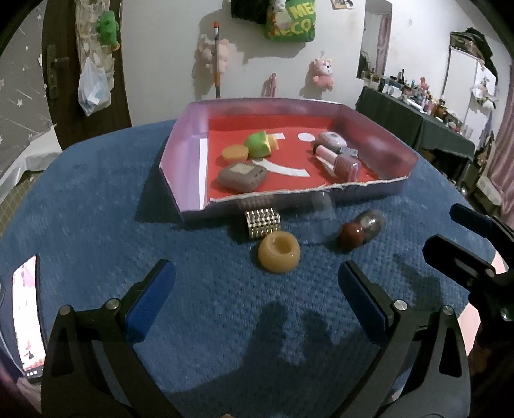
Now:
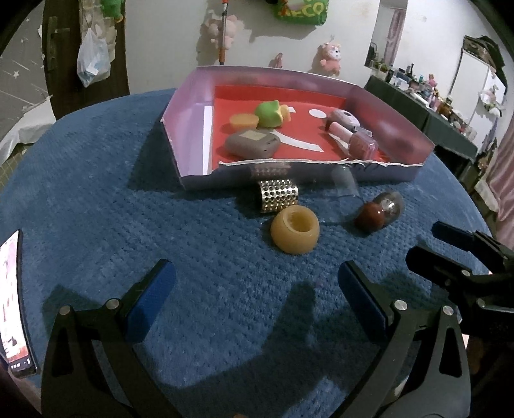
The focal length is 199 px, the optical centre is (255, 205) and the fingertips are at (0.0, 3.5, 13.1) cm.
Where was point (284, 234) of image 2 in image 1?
[269, 257]
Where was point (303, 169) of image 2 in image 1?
[284, 198]
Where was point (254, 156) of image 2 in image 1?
[243, 188]
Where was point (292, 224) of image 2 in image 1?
[276, 247]
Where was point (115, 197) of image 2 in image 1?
[125, 228]
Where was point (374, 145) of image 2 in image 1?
[357, 165]
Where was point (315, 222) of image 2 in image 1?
[296, 245]
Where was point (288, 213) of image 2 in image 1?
[272, 238]
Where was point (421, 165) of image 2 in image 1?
[406, 178]
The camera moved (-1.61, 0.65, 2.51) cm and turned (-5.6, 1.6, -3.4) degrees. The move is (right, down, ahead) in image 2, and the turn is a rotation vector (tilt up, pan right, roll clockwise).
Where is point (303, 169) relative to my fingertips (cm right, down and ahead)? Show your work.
Match in image 1: (284, 198)
Lens distortion: small
Without the rotation = (284, 198) rotated by (5.6, -1.6, 3.4) degrees = (279, 180)
Parallax in x = 279 - 303 = -24 px
Pixels from centre = 279 - 255 = 24 px
Depth = (focal length * move right - pixels from centre * move ahead) / parallax = (199 * (-1.61) - 24 * 2.51) / (-24) = (-320.39 - 60.24) / (-24) = -380.63 / (-24) = 15.9 cm
Right of the camera: about 4.0 cm
Down from the camera: about -3.0 cm
Offset = (right, down, depth) - fingertips = (4.0, -3.0, 15.9) - (0.0, 3.5, 13.1) = (4.0, -6.5, 2.8) cm
Between the fingers? no
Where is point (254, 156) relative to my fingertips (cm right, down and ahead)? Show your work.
Match in image 1: (243, 188)
Lens distortion: small
Without the rotation = (243, 188) rotated by (5.6, -1.6, 3.4) degrees = (239, 167)
Parallax in x = 239 - 254 = -15 px
Pixels from centre = 239 - 255 = -16 px
Depth = (focal length * move right - pixels from centre * move ahead) / parallax = (199 * (-1.61) - (-16) * 2.51) / (-15) = (-320.39 - (-40.16)) / (-15) = -280.23 / (-15) = 18.7 cm
Right of the camera: about -0.1 cm
Down from the camera: about -4.8 cm
Offset = (right, down, depth) - fingertips = (-0.1, -4.8, 18.7) - (0.0, 3.5, 13.1) = (-0.1, -8.3, 5.6) cm
Between the fingers? no
